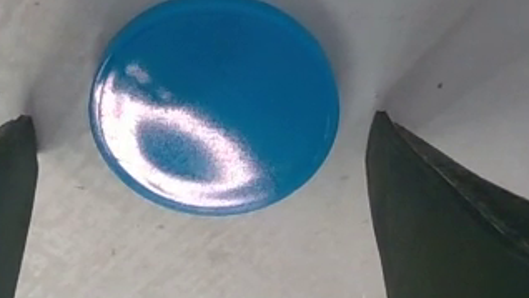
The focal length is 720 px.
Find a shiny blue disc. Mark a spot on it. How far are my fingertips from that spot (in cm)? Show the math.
Where the fingertips would meet: at (199, 135), depth ≈ 14.9 cm
Shiny blue disc: at (213, 102), depth ≈ 14.4 cm
Forward = object depth − fingertip depth = 14.4 − 14.9 = -0.5 cm
Right of the fingertips ≈ 0.3 cm
Down from the fingertips ≈ -0.7 cm
Straight-line distance = √(forward² + right² + down²) = √((-0.5)² + 0.3² + (-0.7)²) = 0.9 cm
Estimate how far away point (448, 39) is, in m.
0.140
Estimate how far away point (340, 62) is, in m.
0.143
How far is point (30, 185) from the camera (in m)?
0.141
